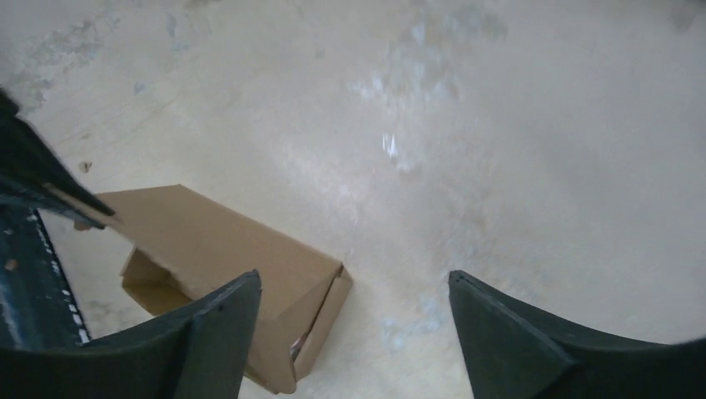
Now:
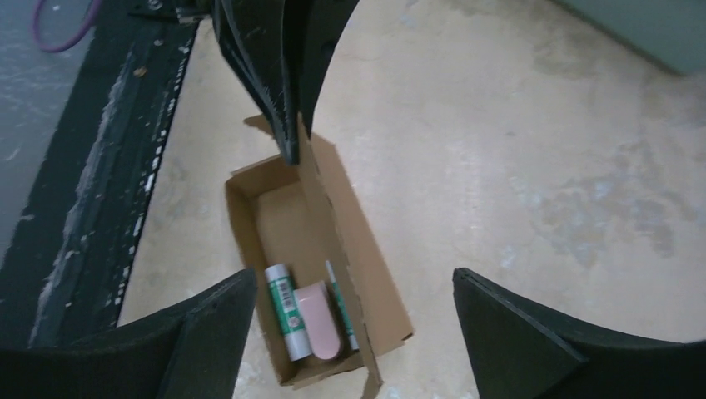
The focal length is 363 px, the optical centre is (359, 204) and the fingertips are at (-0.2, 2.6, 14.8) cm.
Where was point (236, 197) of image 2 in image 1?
[145, 289]
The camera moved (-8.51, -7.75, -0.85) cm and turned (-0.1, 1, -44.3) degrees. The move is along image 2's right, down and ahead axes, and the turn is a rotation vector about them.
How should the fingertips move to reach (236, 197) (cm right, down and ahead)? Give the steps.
In image 1: (145, 289)
Lens distortion: small
Without the rotation = (145, 289) rotated by (0.1, -1, 44.3) degrees = (139, 111)
Parallax in x = 139 - 236 = -97 px
Pixels from centre = 139 - 359 = -220 px
Depth = (focal length · move right - pixels from centre · move ahead) / parallax = (363 · (-8.51) - (-220) · (-0.85)) / (-97) = (-3089.13 - 187) / (-97) = -3276.13 / (-97) = 33.8 cm
Right of the camera ≈ -11.6 cm
Down from the camera ≈ -0.7 cm
Offset = (right, down, depth) - fingertips = (-11.6, -0.7, 33.8) - (-0.2, 2.6, 14.8) = (-11.4, -3.3, 19.0) cm
Between the fingers? no
